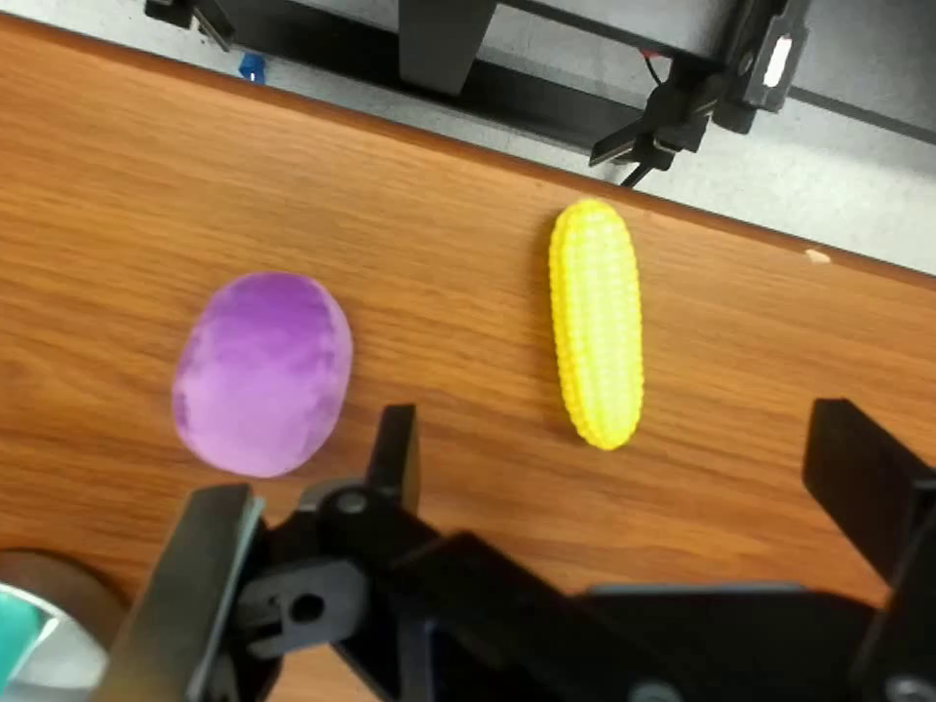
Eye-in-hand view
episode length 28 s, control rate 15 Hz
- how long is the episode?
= The episode is 28 s long.
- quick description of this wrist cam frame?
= A black gripper is over a wood-grain surface holding a yellow toy corn cob and a rounded purple object, with part of a metallic container at the lower left.
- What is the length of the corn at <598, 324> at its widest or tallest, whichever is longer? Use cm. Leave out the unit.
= 9.9
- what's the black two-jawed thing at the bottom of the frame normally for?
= It's a gripper, used for grasping and picking up objects.
